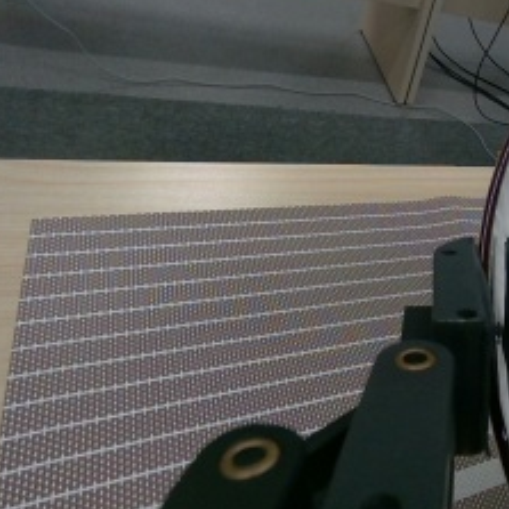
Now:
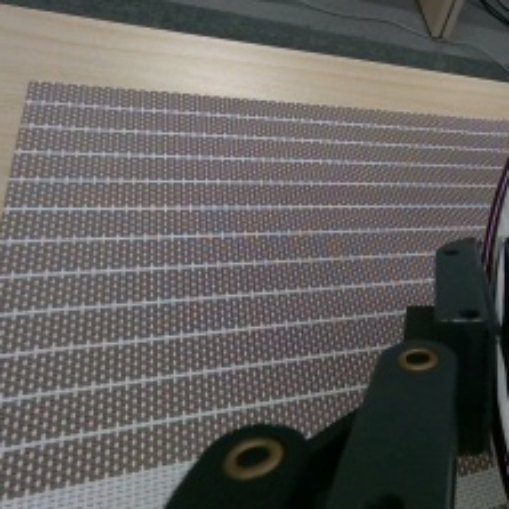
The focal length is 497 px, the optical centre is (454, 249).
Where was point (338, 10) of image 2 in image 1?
[307, 88]
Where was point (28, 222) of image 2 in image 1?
[35, 331]
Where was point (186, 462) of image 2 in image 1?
hidden
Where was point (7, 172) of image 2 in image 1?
[18, 294]
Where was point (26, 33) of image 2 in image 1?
[28, 180]
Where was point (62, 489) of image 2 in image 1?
out of view
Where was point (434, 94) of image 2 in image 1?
[365, 185]
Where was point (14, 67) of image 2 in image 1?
[20, 209]
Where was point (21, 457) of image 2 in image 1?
out of view
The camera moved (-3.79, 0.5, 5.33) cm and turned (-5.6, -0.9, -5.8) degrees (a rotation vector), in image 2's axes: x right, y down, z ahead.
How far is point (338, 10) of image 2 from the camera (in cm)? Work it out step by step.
In image 1: (307, 88)
Lens distortion: small
Corrected for the turn = (307, 88) rotated by (5.6, 0.9, 5.8) degrees = (330, 19)
Parallax in y = 19 - 10 = 9 px, too small to triangulate
Estimated depth ≈ 146.0 cm
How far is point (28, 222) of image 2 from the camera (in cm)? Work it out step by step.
In image 1: (35, 331)
Lens distortion: too large to triangulate
Estimated depth ≈ 15.7 cm
